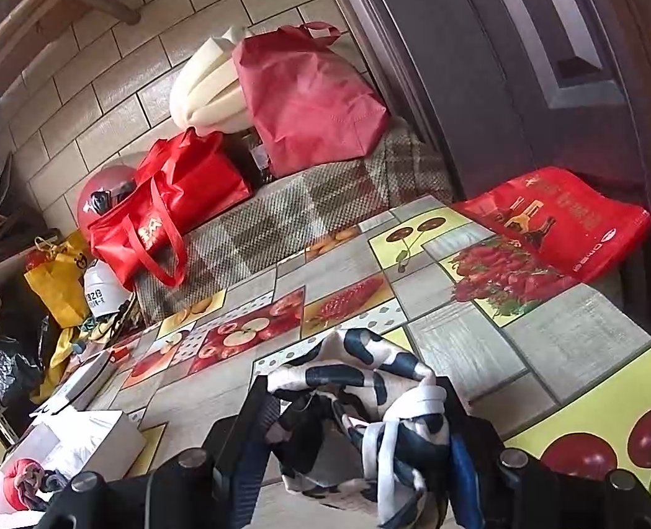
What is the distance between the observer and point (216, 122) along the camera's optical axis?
2.723 ft

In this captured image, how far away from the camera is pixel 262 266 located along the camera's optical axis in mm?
810

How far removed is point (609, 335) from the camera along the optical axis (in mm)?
183

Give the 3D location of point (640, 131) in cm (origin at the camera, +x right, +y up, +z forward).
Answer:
(40.6, 18.5, 35.1)

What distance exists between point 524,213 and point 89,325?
113.6 cm

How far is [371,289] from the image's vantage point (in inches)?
16.42

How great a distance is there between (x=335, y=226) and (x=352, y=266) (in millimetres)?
258

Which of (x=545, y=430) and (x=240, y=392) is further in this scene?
(x=240, y=392)

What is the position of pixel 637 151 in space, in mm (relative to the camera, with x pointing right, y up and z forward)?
(425, 166, 381)

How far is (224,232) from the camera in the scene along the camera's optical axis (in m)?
0.796

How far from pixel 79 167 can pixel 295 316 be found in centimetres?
109.5

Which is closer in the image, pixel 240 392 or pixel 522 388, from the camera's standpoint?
pixel 522 388

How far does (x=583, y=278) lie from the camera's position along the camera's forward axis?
0.431m

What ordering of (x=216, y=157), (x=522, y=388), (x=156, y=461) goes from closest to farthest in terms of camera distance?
(x=522, y=388) < (x=156, y=461) < (x=216, y=157)

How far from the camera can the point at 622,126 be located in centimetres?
39.3

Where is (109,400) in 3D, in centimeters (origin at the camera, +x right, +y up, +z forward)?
(-33.1, -19.9, 48.7)

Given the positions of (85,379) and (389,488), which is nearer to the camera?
(389,488)

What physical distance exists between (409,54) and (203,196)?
1.669 ft

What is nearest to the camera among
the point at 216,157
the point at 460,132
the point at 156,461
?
the point at 156,461

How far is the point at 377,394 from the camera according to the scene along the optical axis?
99 millimetres

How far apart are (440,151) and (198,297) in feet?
2.007

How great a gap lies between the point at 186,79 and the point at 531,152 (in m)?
0.776

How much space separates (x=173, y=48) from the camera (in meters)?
0.981
